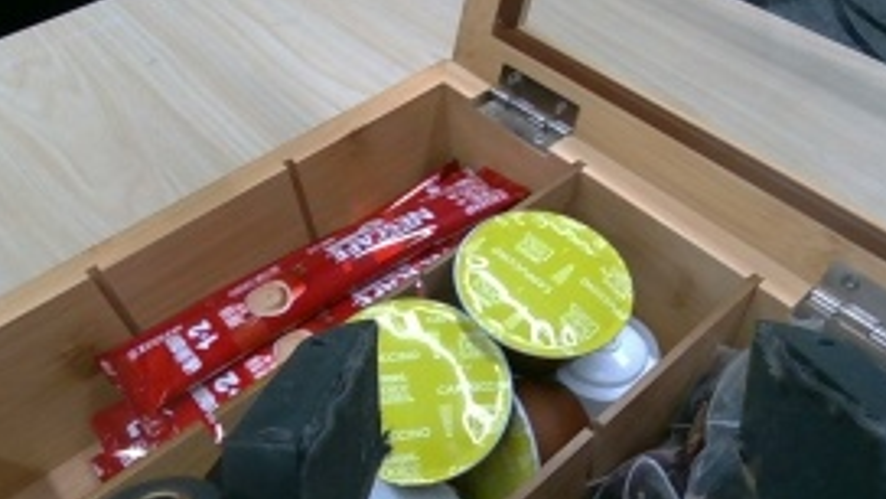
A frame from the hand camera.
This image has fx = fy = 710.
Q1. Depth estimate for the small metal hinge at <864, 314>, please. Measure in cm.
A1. Roughly 19.7 cm.

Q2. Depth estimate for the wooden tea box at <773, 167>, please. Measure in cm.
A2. Roughly 21.1 cm.

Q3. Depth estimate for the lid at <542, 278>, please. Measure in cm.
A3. Roughly 20.7 cm.

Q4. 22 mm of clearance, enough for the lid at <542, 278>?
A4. no

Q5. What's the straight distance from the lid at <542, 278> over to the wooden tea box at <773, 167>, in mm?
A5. It's about 77 mm.

